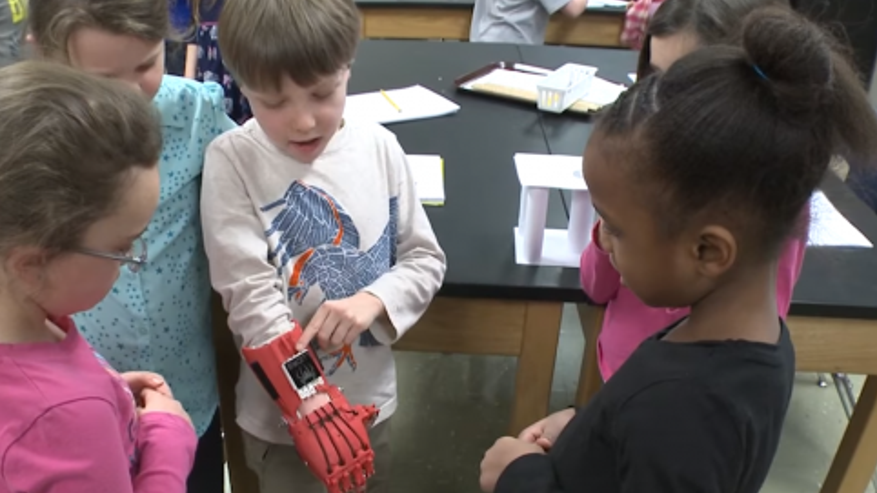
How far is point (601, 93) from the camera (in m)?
1.968
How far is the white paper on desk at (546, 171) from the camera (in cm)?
121.0
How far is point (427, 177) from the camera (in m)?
1.469
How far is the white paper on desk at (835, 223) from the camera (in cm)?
127.8
